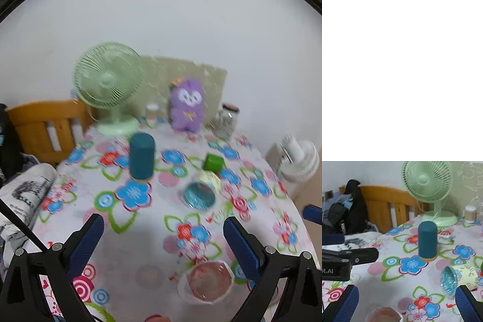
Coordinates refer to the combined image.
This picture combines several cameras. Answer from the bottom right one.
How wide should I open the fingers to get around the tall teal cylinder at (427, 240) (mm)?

54mm

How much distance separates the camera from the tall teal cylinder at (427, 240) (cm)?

40.1cm

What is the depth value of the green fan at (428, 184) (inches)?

20.2in

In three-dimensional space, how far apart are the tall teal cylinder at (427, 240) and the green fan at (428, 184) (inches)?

9.6in

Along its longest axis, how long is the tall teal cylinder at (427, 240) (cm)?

11.2cm

